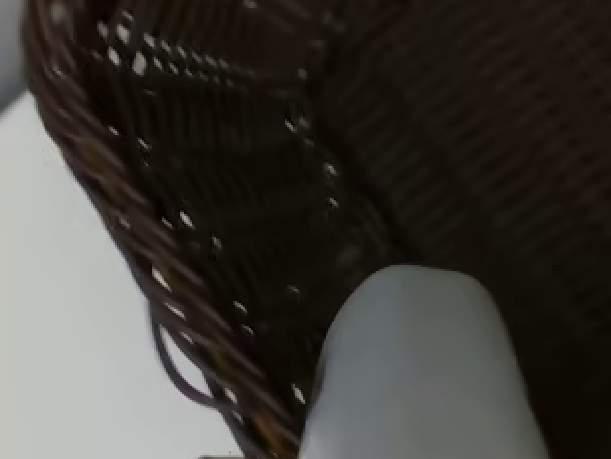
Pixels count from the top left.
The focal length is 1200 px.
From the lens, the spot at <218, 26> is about 0.323 m away.
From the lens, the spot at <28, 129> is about 0.408 m away.
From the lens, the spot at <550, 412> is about 0.339 m away.
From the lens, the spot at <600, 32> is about 0.330 m away.
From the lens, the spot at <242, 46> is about 0.334 m away.
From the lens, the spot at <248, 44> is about 0.335 m away.
